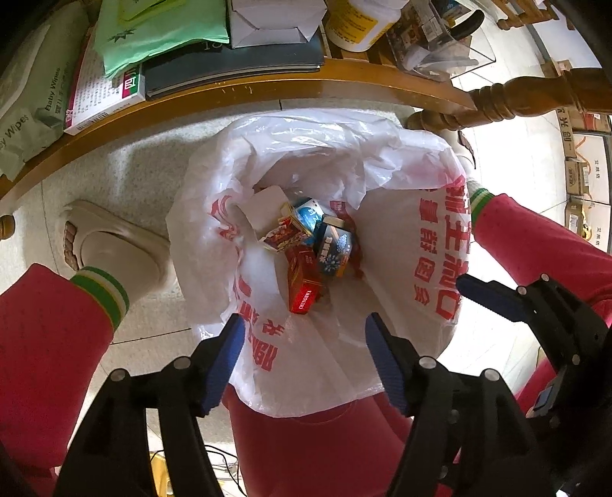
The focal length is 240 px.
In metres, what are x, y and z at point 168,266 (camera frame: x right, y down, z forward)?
(-0.205, 0.014, 0.313)

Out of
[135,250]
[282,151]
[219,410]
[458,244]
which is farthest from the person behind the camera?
[219,410]

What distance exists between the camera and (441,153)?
0.504ft

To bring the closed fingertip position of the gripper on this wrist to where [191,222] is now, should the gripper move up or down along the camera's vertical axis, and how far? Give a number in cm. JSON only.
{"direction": "up", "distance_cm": 5.4}

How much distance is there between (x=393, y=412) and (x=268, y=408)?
198mm

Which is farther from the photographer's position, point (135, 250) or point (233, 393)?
point (233, 393)

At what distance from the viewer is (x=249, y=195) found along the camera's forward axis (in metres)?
0.231

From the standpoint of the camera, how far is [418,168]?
178mm

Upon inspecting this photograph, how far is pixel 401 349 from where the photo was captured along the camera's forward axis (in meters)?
0.082

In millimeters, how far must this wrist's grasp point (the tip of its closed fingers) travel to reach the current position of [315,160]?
111

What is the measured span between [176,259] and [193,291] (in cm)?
2.1

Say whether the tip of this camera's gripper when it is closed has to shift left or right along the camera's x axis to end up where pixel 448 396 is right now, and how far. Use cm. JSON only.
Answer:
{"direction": "right", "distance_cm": 4.5}

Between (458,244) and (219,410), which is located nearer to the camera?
(458,244)

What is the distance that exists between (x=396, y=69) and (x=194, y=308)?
0.285 m

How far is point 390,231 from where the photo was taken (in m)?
0.276

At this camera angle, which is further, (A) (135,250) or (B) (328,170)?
(A) (135,250)

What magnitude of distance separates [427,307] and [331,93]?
25.5 cm

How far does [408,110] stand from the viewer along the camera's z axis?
365mm

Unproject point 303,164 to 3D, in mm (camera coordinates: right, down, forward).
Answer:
(-1, -71, 170)

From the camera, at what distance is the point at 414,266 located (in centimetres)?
25.1

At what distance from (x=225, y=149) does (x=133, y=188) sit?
28.4 centimetres

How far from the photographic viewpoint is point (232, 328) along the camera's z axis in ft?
0.339

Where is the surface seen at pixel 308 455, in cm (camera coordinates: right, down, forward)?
(0.4, 22.6, 19.6)

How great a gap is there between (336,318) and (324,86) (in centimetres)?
25.6

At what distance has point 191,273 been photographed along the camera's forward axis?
12.3 centimetres

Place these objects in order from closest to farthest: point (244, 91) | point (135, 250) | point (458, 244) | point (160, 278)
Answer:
point (244, 91) < point (458, 244) < point (135, 250) < point (160, 278)

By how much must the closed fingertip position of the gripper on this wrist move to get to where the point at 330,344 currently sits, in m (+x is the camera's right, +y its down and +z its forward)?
(0.028, 0.059, 0.110)
